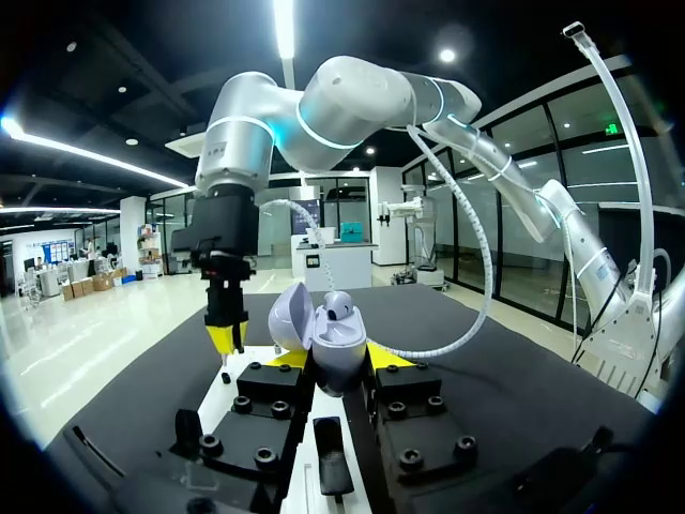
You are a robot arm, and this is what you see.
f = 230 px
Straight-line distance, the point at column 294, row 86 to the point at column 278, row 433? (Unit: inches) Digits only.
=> 112.6
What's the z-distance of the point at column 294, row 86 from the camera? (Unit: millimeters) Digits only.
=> 1966
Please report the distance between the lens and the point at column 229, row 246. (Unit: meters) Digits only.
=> 0.210
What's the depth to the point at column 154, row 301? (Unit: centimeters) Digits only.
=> 240.7
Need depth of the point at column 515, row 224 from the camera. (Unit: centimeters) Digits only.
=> 203.9
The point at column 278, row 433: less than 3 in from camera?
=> Yep
